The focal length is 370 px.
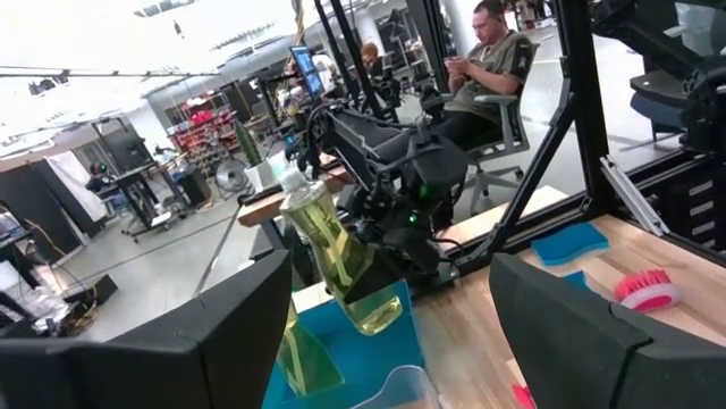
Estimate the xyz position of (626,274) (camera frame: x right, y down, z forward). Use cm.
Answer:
(39.6, 10.0, 55.2)

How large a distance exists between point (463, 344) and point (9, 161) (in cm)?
590.7

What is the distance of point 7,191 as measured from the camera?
407.4 centimetres

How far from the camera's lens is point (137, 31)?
472.8cm

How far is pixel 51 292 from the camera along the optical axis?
4053mm

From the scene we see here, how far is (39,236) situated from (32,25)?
8.233 ft

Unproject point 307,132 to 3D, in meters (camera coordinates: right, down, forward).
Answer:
(-0.111, -0.145, 0.703)

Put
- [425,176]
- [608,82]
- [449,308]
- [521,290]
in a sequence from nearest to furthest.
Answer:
[521,290]
[425,176]
[449,308]
[608,82]

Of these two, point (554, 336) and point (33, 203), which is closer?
point (554, 336)

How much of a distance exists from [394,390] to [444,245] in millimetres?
347

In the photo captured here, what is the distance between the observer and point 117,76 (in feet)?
15.881

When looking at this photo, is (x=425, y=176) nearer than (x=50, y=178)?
Yes

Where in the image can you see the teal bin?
(369, 342)

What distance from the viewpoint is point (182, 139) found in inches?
204.41

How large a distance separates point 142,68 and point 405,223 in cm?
565.6

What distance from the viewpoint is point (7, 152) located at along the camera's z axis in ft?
14.518

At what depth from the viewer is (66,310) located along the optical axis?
391.5cm

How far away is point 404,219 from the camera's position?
469 mm

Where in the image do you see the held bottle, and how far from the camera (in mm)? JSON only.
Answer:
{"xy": [342, 256], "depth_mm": 445}
